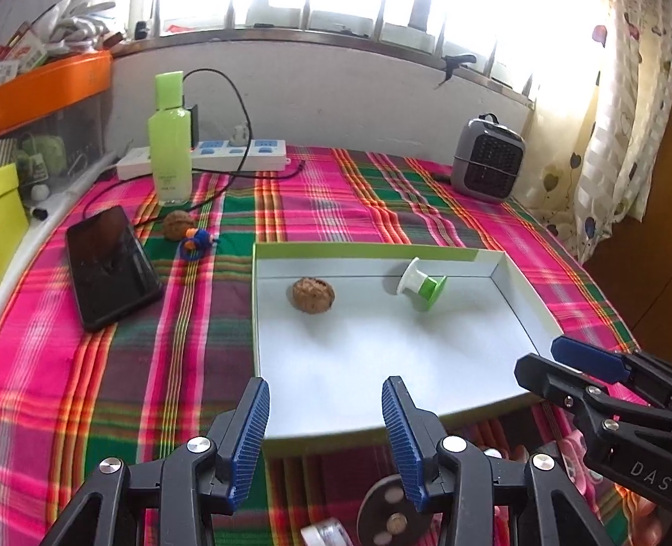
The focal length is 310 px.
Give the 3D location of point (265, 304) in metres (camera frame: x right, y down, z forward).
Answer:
(-0.052, 0.023, 0.225)

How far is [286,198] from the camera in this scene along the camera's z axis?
34.8 cm

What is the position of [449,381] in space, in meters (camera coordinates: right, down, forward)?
(0.081, 0.075, 0.199)

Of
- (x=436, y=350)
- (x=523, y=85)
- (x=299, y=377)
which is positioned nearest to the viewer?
(x=299, y=377)

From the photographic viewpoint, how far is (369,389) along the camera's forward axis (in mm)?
186

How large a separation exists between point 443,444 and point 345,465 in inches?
3.88

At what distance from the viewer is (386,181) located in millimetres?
451

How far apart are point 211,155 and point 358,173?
21.7 centimetres

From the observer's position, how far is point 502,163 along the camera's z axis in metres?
0.427

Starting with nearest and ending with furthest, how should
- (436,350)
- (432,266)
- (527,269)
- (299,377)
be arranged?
(299,377)
(436,350)
(432,266)
(527,269)

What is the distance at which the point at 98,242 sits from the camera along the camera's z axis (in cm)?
23.4

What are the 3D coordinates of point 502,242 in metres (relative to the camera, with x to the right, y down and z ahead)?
(0.225, -0.046, 0.376)

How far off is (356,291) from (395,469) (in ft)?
0.466

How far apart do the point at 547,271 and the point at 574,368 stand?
0.817 ft

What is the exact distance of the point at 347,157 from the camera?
51.0cm

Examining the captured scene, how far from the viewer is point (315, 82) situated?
0.516 meters

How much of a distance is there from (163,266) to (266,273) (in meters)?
0.094

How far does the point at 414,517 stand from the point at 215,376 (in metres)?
0.142

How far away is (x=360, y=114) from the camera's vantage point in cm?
57.7

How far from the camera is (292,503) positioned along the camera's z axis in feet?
0.414

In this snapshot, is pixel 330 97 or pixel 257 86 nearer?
pixel 257 86

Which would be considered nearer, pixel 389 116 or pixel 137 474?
pixel 137 474

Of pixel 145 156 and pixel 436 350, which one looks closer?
pixel 436 350
